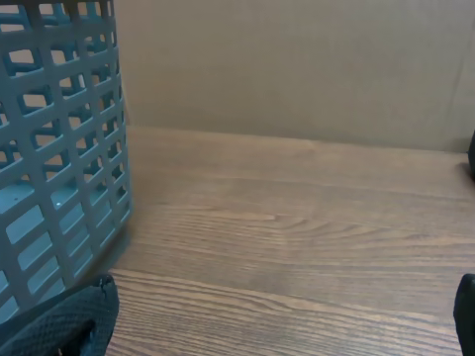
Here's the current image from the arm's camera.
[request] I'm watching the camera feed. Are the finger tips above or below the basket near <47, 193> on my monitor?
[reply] Below
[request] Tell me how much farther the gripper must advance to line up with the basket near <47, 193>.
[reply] About 11.6 centimeters
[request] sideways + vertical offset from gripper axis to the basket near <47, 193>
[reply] Left: 15.5 centimeters / down: 3.0 centimeters
